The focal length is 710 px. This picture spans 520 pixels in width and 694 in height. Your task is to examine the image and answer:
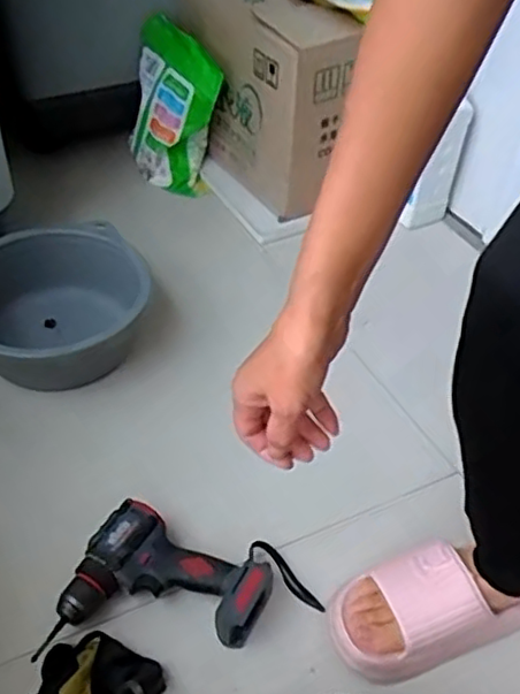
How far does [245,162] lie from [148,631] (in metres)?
0.872

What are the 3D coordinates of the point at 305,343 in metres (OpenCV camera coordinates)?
(0.028, -0.002, 0.448)

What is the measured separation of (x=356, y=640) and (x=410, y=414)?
0.592 m

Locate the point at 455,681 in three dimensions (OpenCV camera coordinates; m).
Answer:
(0.210, 0.362, 0.754)

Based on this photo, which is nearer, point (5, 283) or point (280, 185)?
point (5, 283)

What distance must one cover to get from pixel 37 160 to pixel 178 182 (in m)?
0.260

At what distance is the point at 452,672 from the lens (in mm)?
759

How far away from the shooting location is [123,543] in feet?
2.373

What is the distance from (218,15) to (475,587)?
3.100 feet

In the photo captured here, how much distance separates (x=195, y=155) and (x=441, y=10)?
96.6 centimetres

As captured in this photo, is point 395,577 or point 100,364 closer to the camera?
point 395,577

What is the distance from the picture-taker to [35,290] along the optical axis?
1020 mm

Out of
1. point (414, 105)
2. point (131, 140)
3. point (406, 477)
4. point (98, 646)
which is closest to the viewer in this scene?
point (414, 105)

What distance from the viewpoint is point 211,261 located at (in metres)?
1.202

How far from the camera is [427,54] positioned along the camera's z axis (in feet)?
1.329

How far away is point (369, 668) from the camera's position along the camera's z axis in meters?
0.683

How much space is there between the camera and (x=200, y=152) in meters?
1.325

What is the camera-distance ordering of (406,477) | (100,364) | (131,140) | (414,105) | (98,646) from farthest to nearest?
(131,140) > (406,477) > (100,364) > (98,646) > (414,105)

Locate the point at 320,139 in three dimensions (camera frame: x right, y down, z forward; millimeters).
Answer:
(93, -326, 1169)

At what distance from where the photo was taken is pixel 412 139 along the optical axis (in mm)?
430

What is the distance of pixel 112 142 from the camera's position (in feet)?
4.635

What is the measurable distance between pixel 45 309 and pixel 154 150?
1.411 feet

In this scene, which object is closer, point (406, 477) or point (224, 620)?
point (224, 620)
